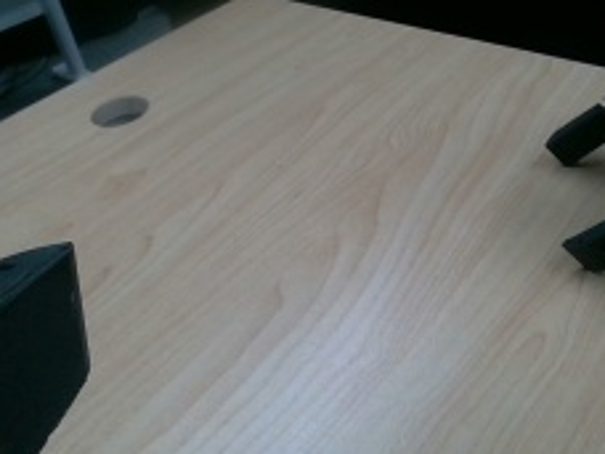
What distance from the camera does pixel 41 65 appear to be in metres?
2.065

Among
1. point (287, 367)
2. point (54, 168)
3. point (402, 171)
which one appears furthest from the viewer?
point (54, 168)

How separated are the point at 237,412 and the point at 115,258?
0.139m

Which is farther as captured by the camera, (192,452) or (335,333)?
(335,333)

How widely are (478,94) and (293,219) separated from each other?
195 millimetres

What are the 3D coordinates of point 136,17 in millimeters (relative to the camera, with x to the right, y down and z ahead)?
(-648, -819, 2256)

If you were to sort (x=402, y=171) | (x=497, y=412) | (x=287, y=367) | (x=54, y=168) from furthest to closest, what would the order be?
(x=54, y=168), (x=402, y=171), (x=287, y=367), (x=497, y=412)

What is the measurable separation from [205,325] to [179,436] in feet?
0.209

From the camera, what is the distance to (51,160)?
44.6cm

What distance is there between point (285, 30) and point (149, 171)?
0.795ft

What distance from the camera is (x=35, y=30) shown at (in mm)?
2053

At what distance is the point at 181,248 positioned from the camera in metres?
0.356

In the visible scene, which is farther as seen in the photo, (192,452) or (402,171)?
(402,171)

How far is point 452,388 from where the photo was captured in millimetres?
264

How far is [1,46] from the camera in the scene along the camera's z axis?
78.79 inches

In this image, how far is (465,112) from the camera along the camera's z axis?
0.434 meters

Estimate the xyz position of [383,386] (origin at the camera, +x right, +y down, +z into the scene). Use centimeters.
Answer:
(3.8, 7.5, 26.9)

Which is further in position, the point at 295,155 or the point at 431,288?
the point at 295,155

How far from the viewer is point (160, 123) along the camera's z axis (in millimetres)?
469

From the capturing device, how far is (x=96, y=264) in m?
0.353

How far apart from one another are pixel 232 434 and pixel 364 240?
0.137 metres

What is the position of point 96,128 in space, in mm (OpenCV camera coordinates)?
(-169, -81, 475)

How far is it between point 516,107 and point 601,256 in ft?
0.571
